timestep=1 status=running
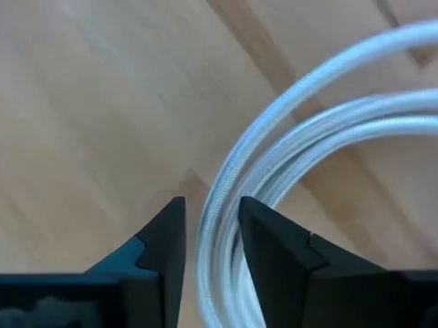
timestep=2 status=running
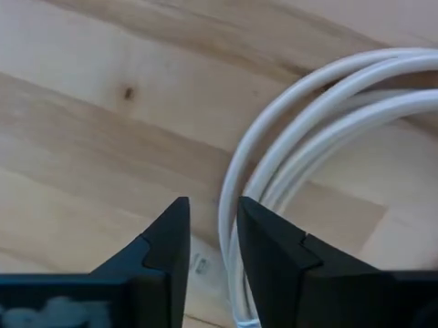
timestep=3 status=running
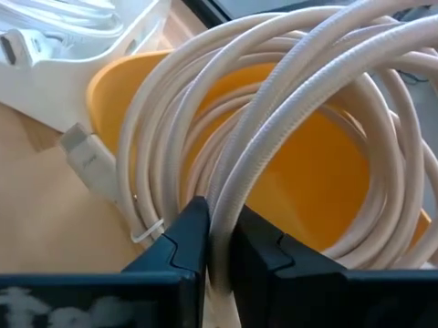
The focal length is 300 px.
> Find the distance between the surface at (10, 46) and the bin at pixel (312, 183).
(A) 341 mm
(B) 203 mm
B
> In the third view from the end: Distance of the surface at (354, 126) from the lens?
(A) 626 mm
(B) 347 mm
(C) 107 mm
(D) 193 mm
C
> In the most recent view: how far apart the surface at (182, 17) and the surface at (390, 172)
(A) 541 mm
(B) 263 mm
B
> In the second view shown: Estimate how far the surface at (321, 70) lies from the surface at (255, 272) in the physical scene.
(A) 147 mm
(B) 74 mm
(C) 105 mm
B
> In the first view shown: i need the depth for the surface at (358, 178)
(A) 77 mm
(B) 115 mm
B
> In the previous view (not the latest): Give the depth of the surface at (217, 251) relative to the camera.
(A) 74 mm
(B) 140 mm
B
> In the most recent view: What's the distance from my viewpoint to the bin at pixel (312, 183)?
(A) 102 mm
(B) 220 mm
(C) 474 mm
B
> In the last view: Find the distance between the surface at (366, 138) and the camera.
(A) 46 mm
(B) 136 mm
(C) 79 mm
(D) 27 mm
B
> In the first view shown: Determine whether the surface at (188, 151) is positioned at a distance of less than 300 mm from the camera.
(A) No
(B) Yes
B
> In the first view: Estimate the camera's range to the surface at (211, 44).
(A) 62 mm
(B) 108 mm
B
